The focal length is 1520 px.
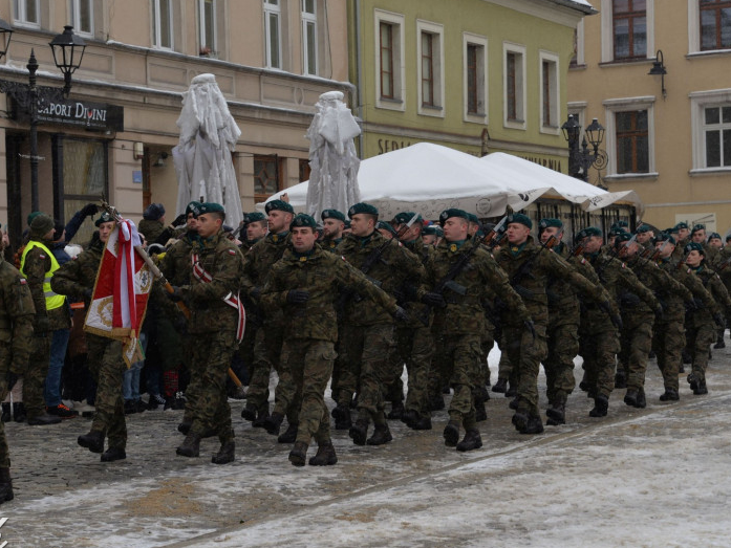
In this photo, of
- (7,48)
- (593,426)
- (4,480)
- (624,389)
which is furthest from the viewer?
(7,48)

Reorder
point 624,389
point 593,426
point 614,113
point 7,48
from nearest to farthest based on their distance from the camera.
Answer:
point 593,426 < point 624,389 < point 7,48 < point 614,113

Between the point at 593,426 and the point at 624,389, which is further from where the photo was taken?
the point at 624,389

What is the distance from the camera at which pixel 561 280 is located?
13.1 meters

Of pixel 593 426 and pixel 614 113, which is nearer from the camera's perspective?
pixel 593 426

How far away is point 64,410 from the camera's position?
1331 centimetres

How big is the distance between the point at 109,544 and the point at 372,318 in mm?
4137

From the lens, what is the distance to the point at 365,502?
9033mm

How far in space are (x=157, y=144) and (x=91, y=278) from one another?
12571 mm

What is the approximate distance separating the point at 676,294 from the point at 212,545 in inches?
334

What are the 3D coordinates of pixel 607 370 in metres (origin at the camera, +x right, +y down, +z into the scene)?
(2.19, 0.87, 13.72)

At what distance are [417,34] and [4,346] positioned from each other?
22538mm

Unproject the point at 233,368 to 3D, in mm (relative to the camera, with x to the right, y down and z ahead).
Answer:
(-1361, 972, 15655)

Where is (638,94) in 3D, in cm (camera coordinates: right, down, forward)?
(812, -534, 4507)

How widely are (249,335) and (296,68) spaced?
571 inches

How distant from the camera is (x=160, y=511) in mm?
8908

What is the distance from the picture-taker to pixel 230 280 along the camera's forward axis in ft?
35.1

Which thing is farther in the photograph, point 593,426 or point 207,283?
point 593,426

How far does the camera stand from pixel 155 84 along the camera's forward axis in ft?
77.4

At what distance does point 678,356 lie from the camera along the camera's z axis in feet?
49.2

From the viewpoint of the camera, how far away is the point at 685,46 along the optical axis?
44.1m

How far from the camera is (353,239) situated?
12569 millimetres

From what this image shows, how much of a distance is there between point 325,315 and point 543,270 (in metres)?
2.77
